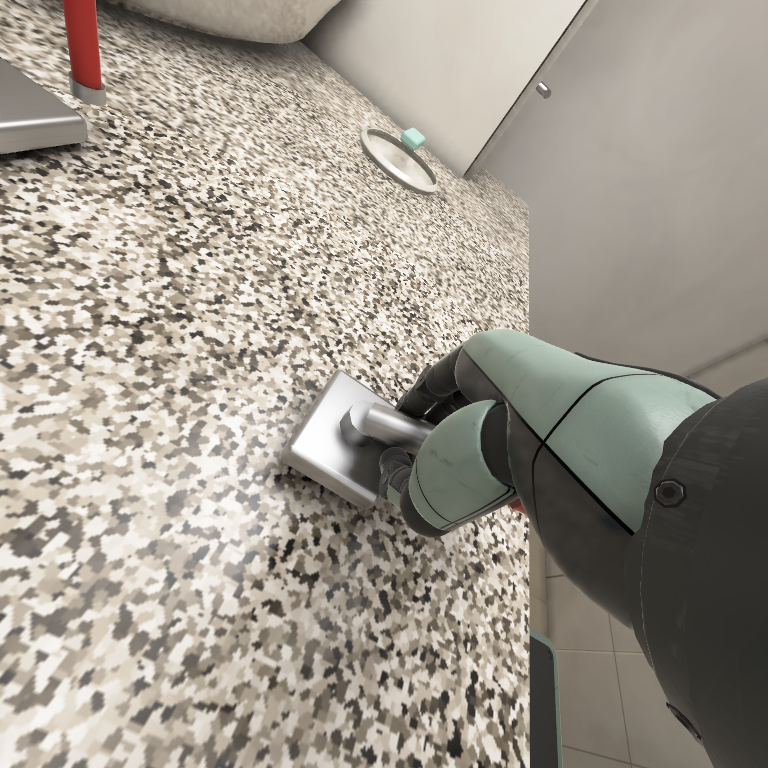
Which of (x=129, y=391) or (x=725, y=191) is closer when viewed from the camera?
(x=129, y=391)

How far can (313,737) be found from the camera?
140mm

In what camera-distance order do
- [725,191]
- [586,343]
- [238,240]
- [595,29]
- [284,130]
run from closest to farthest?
[238,240], [284,130], [595,29], [725,191], [586,343]

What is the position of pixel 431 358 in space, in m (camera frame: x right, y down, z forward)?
(0.046, -0.025, 0.324)

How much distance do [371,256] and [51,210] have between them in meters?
0.253

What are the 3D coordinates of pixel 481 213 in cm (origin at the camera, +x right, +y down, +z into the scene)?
(19.5, -34.1, 66.7)

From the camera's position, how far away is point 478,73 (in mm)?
611

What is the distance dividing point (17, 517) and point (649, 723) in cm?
145.5

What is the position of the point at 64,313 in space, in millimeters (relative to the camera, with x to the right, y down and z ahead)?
(-170, -38, 178)

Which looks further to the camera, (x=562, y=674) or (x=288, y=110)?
(x=562, y=674)

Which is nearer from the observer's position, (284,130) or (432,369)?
(432,369)

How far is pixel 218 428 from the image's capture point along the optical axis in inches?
7.36

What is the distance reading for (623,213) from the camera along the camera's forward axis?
112.0cm

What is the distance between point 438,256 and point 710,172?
3.746ft

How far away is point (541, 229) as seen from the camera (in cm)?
122.3

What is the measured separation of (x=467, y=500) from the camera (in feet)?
0.307

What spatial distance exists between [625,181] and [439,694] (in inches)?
55.70

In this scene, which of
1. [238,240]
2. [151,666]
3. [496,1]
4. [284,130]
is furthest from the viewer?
[496,1]

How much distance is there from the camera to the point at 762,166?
95.4cm

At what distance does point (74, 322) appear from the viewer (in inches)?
7.01

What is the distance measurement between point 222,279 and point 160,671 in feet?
0.730

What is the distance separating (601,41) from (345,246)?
1.134 m

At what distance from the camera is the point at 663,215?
109.1cm
